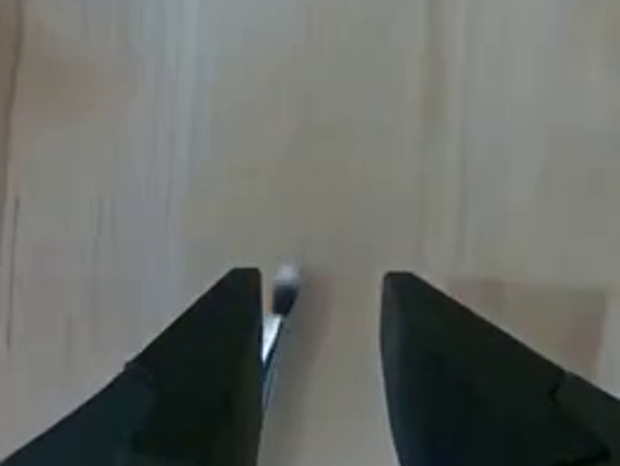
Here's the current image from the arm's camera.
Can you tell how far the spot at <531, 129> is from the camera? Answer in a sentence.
The camera is 0.140 m from the spot at <531, 129>.
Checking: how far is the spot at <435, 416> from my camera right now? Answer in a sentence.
The spot at <435, 416> sits about 0.085 m away.
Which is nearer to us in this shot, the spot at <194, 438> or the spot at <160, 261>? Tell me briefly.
The spot at <194, 438>.
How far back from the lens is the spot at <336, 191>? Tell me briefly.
0.138 m.
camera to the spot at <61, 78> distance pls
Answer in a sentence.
The spot at <61, 78> sits about 0.134 m away.
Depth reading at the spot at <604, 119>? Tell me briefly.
Estimated at 0.141 m.
